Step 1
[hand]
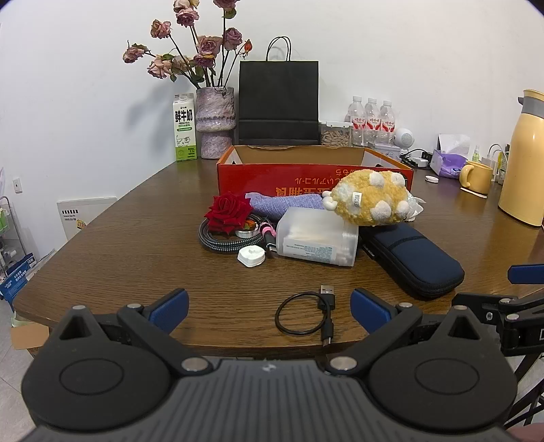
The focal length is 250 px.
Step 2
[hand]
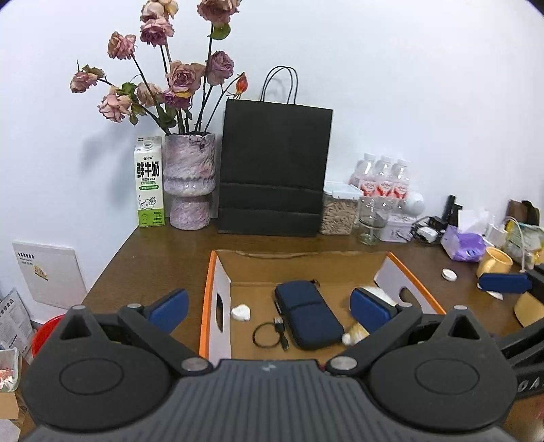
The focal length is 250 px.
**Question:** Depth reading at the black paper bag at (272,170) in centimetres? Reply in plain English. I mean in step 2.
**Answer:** Somewhere near 59.4 centimeters.

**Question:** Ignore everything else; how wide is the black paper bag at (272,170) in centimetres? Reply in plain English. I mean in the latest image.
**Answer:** Probably around 25.2 centimeters.

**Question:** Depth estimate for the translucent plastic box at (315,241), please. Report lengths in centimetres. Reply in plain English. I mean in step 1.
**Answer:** I'd estimate 25.1 centimeters.

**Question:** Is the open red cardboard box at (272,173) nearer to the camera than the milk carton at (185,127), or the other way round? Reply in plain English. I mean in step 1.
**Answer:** The open red cardboard box sits closer.

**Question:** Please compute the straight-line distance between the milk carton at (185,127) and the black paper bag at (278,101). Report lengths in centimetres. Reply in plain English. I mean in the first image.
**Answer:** I get 31.8 centimeters.

